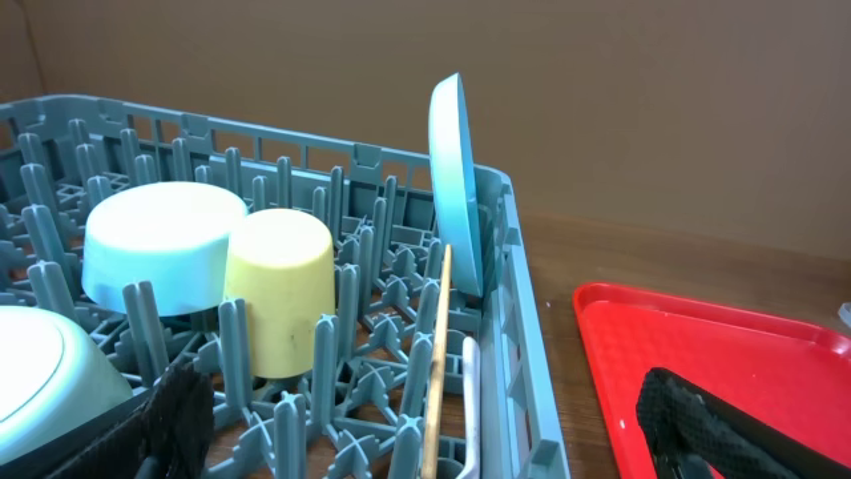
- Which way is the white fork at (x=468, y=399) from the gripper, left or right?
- Right.
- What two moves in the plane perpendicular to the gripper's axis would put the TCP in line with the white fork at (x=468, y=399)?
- 0.028 m to the right, 0.145 m down.
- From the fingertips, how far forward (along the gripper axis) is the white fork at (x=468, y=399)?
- 0.137 m.
